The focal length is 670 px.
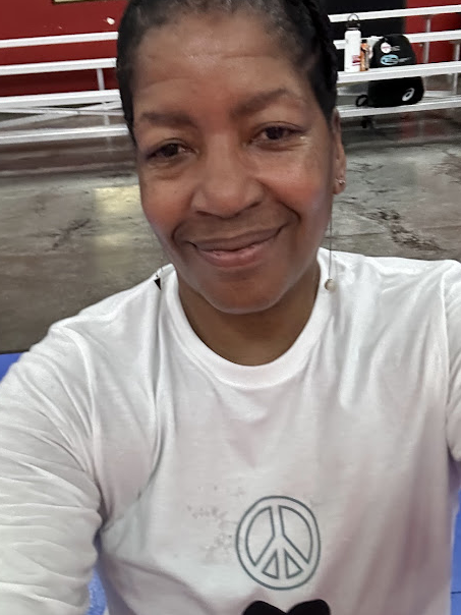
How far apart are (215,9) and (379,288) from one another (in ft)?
1.45

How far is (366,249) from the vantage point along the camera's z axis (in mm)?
3860

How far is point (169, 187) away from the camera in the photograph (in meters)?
0.87

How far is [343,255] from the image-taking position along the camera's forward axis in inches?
43.1

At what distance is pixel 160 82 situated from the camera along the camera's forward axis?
833mm

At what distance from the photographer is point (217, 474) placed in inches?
33.7

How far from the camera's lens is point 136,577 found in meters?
0.87

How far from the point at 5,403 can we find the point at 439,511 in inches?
23.0

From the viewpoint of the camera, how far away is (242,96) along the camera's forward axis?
0.82m

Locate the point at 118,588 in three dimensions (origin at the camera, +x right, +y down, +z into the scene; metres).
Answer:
(-0.15, 0.38, 0.90)

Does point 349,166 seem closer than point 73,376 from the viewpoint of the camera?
No

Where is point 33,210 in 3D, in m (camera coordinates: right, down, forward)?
(-1.45, -0.71, 4.90)

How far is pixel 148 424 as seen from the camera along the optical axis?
2.84 ft

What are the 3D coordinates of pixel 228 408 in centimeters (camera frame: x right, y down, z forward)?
(0, 13, 87)

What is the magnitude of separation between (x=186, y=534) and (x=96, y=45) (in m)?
7.90

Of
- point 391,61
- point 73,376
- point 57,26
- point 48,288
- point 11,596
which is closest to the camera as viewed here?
point 11,596

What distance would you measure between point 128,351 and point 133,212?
3.91 m

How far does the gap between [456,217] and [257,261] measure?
12.2 feet

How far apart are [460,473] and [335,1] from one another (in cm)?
807

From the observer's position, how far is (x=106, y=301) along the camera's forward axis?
101 centimetres

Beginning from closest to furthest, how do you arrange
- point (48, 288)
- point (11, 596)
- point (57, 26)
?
point (11, 596), point (48, 288), point (57, 26)

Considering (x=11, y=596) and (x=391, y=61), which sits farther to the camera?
(x=391, y=61)

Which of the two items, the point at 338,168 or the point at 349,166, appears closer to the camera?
the point at 338,168
